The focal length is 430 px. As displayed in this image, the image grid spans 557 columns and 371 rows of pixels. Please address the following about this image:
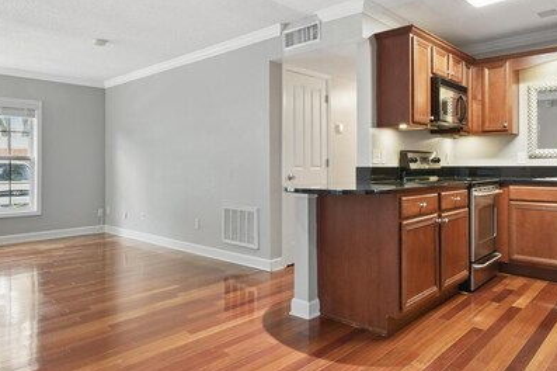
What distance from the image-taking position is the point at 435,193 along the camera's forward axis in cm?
308

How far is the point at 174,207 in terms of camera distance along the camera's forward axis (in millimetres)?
5696

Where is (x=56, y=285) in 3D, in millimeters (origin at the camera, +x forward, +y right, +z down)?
(3967, -2021, 906)

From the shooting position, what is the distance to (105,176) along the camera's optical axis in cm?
708

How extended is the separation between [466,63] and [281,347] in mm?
3557

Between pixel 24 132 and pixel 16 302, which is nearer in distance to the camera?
pixel 16 302

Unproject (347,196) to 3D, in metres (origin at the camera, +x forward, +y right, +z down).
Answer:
(2.87, 0.46, 0.07)

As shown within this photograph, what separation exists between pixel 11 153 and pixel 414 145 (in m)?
5.55

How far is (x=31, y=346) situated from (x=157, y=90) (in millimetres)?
3982

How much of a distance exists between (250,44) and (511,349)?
362 centimetres

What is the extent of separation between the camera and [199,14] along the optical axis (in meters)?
3.86

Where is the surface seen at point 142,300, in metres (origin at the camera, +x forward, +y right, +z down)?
(3.55, -1.11, 0.92)

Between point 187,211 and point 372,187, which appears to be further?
point 187,211

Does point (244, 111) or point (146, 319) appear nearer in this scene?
point (146, 319)

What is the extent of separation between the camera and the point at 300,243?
3064 mm

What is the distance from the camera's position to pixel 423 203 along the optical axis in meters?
2.92

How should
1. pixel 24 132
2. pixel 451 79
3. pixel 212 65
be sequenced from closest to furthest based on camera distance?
pixel 451 79 < pixel 212 65 < pixel 24 132

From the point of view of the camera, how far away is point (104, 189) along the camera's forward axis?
7.10m

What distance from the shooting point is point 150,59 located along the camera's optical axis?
5573 millimetres

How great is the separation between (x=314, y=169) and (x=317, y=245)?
2005 mm

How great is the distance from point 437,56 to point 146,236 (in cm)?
452

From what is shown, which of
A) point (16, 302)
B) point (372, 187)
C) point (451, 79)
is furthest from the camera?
point (451, 79)

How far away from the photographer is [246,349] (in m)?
2.59
